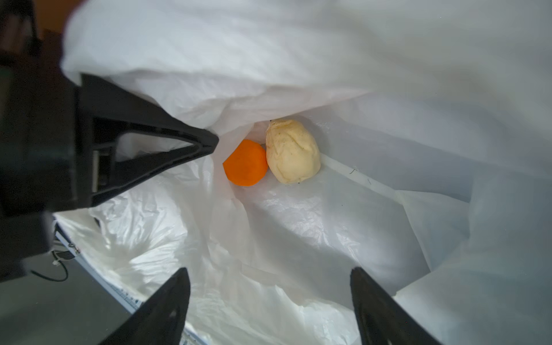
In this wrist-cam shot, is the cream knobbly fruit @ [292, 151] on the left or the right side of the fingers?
Right

